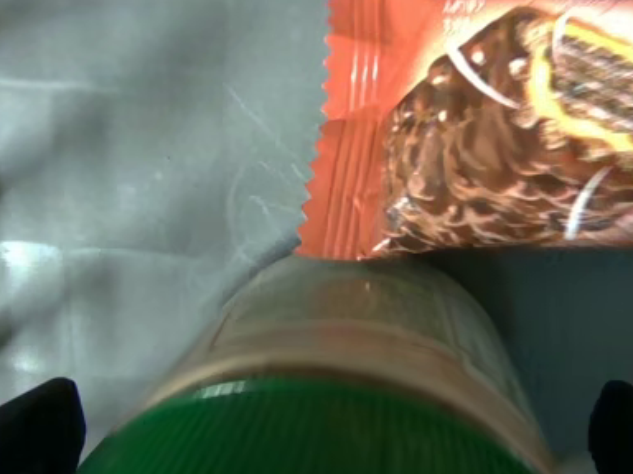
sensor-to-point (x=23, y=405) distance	83mm
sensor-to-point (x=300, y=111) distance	112mm
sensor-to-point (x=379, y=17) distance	91mm
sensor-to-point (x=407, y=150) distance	89mm
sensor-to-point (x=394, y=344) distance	72mm
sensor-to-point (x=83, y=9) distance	114mm
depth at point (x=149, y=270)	127mm
